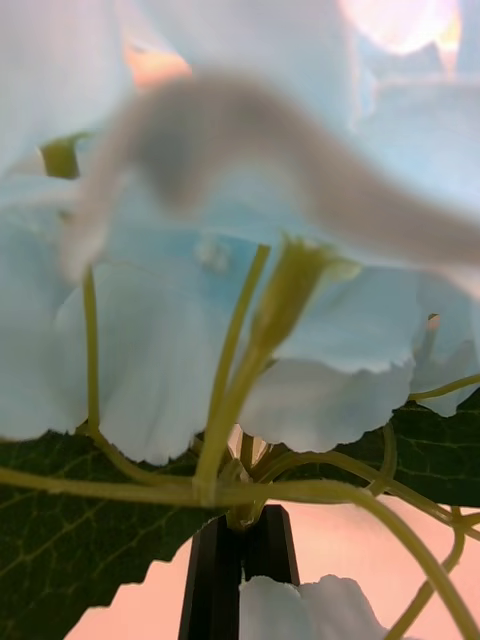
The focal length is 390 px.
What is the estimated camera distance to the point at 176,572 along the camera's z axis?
17.5cm
